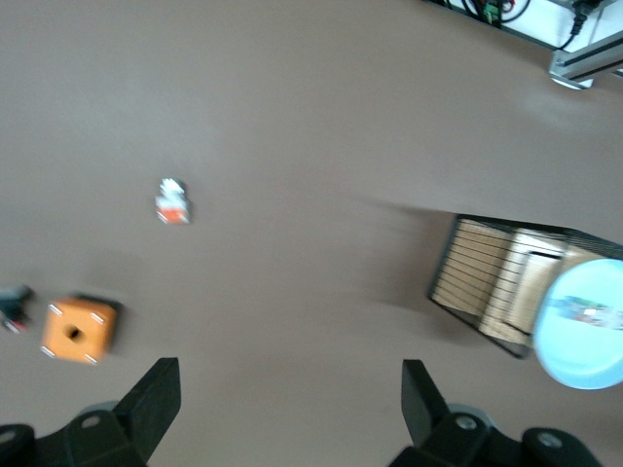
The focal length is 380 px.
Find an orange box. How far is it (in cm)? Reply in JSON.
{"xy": [81, 323], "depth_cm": 54.1}
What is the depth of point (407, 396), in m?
0.140
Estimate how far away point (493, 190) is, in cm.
65.5
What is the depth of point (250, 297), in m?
0.628
